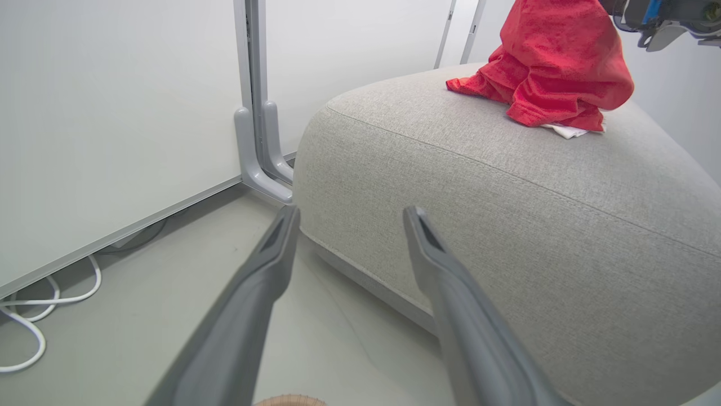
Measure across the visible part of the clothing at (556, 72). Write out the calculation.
Actual span: about 16.0 cm
Edges: (502, 26), (601, 110)
Span in the image = sqrt((601 - 502)^2 + (110 - 26)^2) = 130 px
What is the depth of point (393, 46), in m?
1.014
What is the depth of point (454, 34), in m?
1.289
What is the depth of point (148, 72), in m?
0.424
